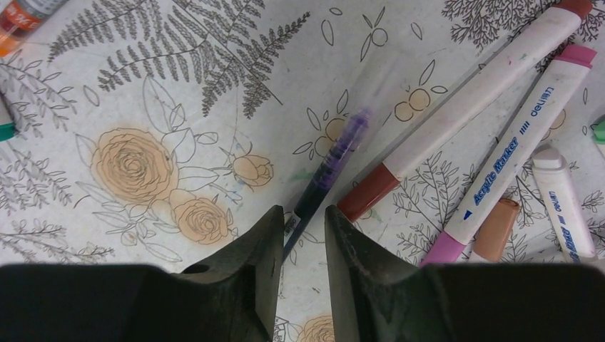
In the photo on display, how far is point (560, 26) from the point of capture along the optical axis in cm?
11.2

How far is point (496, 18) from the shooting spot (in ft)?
0.396

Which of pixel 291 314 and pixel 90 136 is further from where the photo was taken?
pixel 291 314

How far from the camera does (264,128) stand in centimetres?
13.8

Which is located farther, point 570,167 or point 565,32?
point 570,167

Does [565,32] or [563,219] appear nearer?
[565,32]

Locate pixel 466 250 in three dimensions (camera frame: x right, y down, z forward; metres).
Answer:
(0.085, 0.040, 0.161)

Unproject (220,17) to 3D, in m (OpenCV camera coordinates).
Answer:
(-0.034, -0.062, 0.122)

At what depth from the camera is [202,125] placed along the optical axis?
0.138m

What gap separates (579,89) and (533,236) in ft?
0.241

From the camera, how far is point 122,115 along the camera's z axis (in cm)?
13.7

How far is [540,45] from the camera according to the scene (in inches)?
4.47

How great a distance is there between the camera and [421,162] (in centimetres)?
13.2

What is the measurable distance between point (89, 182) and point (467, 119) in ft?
0.574

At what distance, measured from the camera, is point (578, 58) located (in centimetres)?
11.7

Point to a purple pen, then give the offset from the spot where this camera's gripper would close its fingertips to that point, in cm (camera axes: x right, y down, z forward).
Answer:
(335, 157), offset (1.4, -2.6, -1.2)

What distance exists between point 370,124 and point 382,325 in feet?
0.335

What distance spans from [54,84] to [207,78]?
0.220 ft
